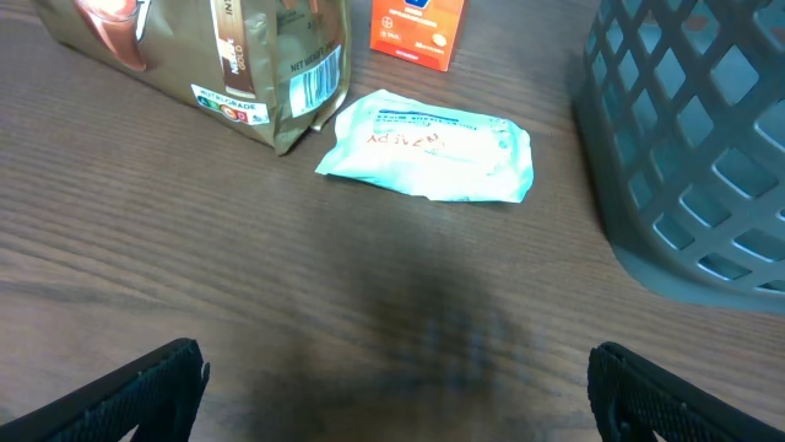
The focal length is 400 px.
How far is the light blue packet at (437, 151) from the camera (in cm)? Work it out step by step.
Physical size ≈ 12.7 cm
Edges: (336, 128), (533, 174)
Apparent size = √((533 − 336)² + (174 − 128)²) = 202 px
Depth = focal length × physical size ÷ apparent size = 400 × 12.7 ÷ 202 = 25.1 cm
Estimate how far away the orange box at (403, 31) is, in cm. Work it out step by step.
Physical size ≈ 6.7 cm
Edges: (372, 30), (457, 35)
Apparent size = √((457 − 372)² + (35 − 30)²) = 85 px
Depth = focal length × physical size ÷ apparent size = 400 × 6.7 ÷ 85 = 31.5 cm
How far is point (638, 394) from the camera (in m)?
0.075
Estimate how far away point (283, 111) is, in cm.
23.1
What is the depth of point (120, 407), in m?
0.070
